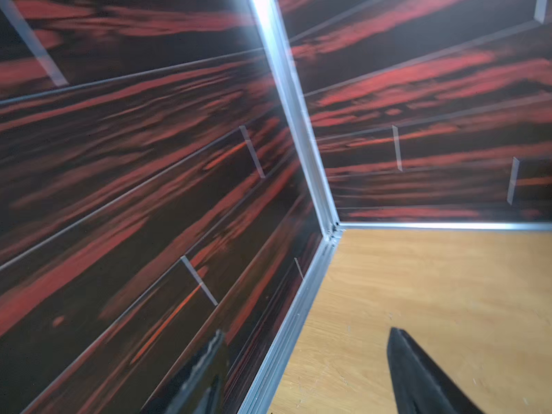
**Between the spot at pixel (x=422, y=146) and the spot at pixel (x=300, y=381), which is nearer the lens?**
The spot at pixel (x=300, y=381).

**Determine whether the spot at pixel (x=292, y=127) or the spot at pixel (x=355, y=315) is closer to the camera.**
The spot at pixel (x=355, y=315).

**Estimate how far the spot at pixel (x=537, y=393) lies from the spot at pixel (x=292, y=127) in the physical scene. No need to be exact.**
Roughly 0.61 m.

